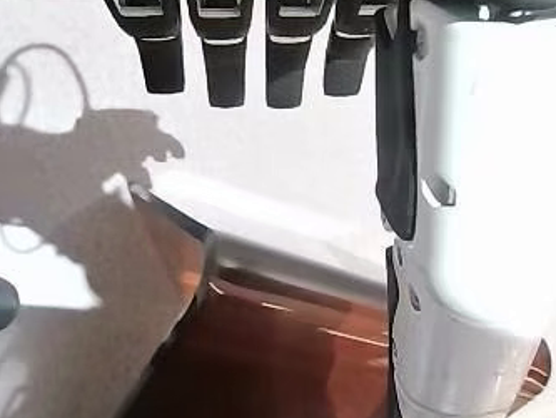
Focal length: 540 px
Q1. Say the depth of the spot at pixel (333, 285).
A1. It's 13 in away.

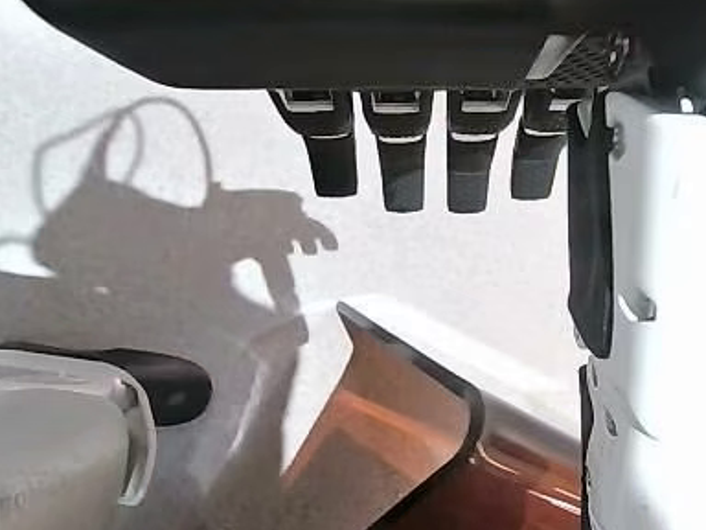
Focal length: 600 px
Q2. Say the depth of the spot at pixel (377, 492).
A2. It's 25 in away.

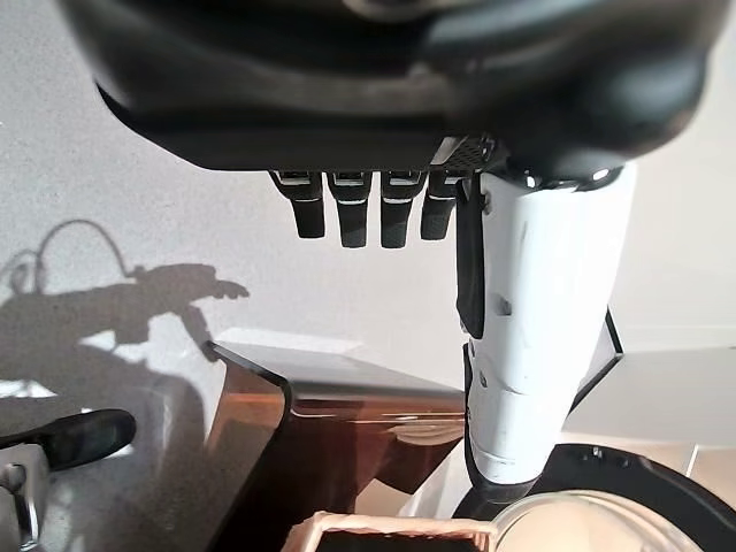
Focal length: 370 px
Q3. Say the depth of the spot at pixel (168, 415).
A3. It's 22 in away.

